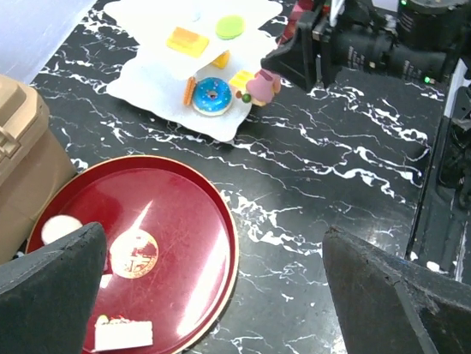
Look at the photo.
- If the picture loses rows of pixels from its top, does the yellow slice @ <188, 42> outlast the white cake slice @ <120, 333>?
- No.
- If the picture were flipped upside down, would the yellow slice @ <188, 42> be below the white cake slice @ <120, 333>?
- Yes.
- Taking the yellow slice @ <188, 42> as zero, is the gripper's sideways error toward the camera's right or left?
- Right.
